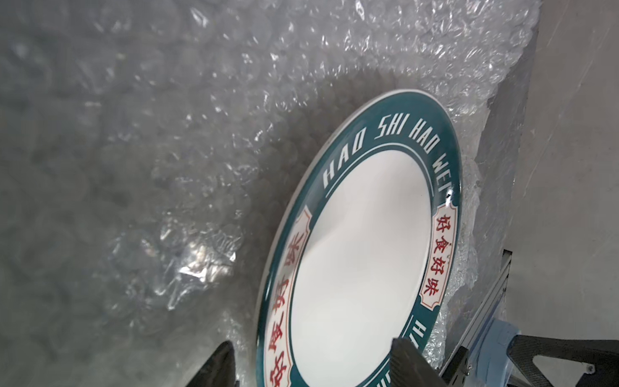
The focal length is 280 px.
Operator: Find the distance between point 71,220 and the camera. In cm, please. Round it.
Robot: 7 centimetres
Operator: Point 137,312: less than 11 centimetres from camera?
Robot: yes
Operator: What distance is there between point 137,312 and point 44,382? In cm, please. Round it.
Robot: 2 centimetres
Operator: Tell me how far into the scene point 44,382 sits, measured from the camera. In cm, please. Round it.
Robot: 7 centimetres
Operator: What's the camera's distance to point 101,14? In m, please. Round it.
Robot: 0.06 metres
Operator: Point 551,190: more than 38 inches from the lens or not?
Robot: no
